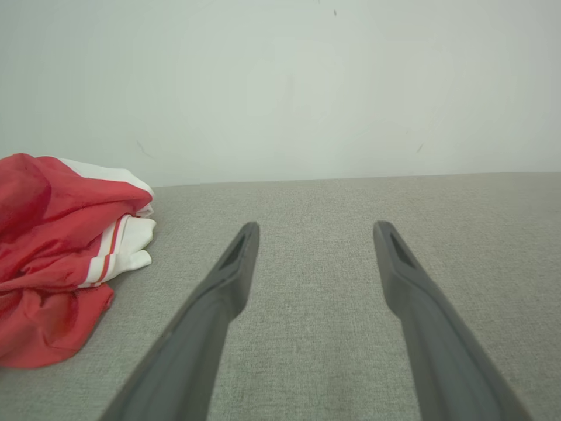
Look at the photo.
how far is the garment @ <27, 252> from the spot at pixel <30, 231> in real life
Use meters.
Close to 0.027 m.

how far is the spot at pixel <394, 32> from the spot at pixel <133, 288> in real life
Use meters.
Close to 0.575 m.

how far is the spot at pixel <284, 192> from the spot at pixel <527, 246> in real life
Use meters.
Close to 0.299 m.

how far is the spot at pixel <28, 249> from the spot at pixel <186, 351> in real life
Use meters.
Close to 0.278 m.

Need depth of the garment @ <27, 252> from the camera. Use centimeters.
It's roughly 25.9 cm from the lens.

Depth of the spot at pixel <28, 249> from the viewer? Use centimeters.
Depth: 26.0 cm.

